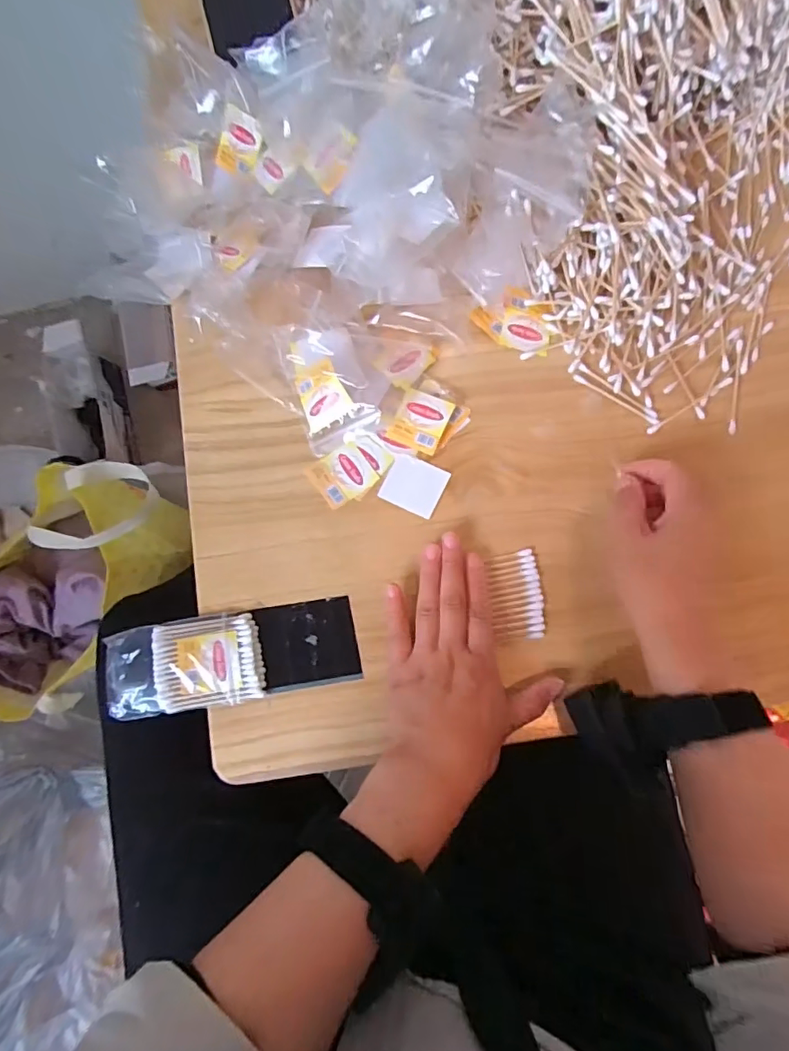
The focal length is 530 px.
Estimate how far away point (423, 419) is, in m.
0.391
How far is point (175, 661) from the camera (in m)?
0.366
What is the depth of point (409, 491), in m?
0.390
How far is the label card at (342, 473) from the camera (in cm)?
39.6
